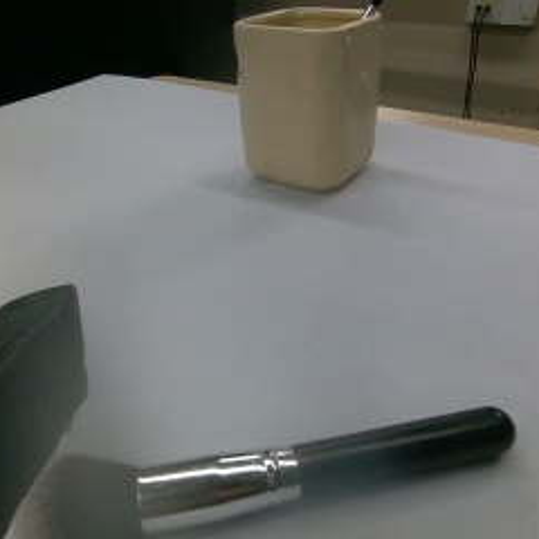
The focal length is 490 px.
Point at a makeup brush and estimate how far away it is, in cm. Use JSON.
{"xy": [113, 499], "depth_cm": 16.9}
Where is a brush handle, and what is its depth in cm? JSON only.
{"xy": [414, 448], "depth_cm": 16.4}
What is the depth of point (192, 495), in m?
0.15
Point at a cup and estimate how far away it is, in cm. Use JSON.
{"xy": [306, 48], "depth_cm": 28.9}
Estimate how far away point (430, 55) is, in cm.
143.2
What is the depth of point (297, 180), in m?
0.35
